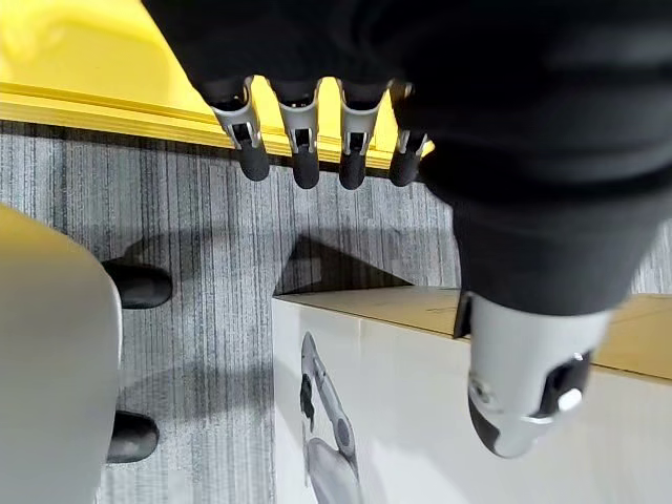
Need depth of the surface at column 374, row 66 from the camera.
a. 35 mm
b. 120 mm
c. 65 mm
c.

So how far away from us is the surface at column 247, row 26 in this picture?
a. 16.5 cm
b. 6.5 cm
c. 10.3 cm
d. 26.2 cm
b.

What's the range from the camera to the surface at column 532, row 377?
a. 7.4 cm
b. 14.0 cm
a.

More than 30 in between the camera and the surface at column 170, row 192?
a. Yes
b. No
b.

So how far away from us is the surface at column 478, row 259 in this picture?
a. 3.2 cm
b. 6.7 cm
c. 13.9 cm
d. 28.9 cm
b.

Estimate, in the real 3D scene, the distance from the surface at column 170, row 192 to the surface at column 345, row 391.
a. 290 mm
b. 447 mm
b.

